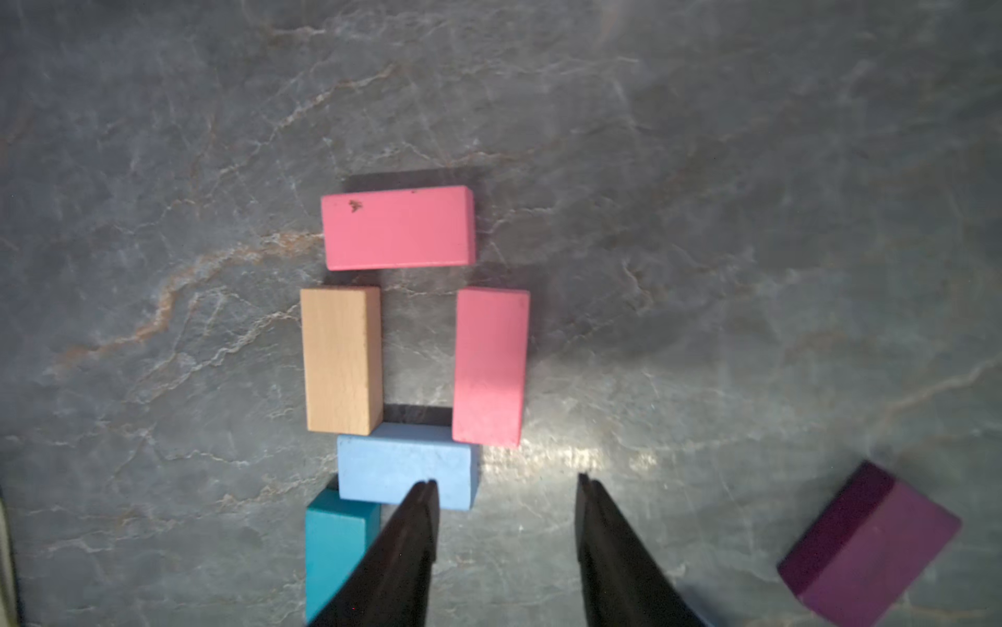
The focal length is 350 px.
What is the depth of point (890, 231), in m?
0.14
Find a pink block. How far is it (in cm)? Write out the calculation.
Pixel: (398, 226)
Edges: (323, 233), (475, 225)
Apparent size = √((475 − 323)² + (233 − 225)²) = 152 px
Physical size ≈ 6.2 cm
Distance = focal length × physical size ÷ apparent size = 350 × 6.2 ÷ 152 = 14.3 cm
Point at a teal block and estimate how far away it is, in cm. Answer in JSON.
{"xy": [333, 547], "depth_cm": 16.2}
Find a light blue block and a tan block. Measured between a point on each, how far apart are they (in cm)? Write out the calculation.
Light blue block: at (403, 465), depth ≈ 15.3 cm
Tan block: at (341, 359), depth ≈ 15.1 cm
Gap across the image ≈ 5.1 cm
Depth gap = 15.3 − 15.1 = 0.2 cm
Distance = √(gap across the image² + depth gap²) = √(5.1² + 0.2²) = 5.1 cm
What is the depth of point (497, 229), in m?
0.15
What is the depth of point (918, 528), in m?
0.13
